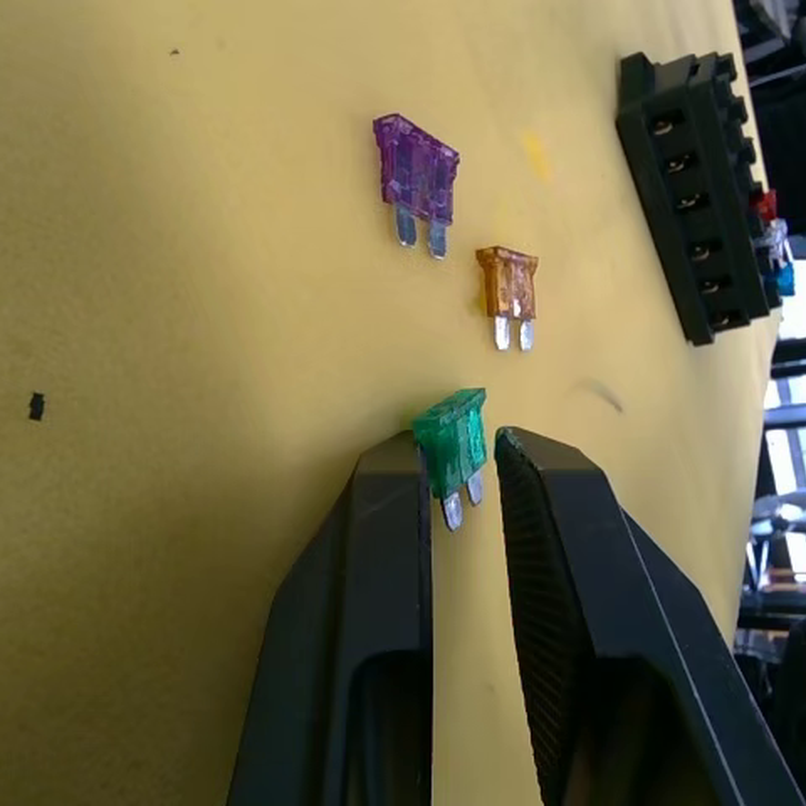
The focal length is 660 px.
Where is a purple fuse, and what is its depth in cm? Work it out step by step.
Location: (418, 167)
Edge pixels: (416, 126), (416, 240)
Size in pixels = 240 - 126 = 114 px
Actual size ≈ 1.9 cm
Depth = focal length * actual size / size in pixels = 660 * 1.9 / 114 = 11.0 cm
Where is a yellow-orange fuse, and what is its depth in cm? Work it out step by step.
Location: (507, 284)
Edge pixels: (507, 249), (507, 350)
Size in pixels = 350 - 249 = 101 px
Actual size ≈ 2.1 cm
Depth = focal length * actual size / size in pixels = 660 * 2.1 / 101 = 13.7 cm
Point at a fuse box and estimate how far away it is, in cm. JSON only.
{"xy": [694, 202], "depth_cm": 23.0}
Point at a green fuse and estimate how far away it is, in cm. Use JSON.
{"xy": [452, 442], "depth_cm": 9.8}
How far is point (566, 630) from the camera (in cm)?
6.2
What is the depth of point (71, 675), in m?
0.063
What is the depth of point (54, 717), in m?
0.061
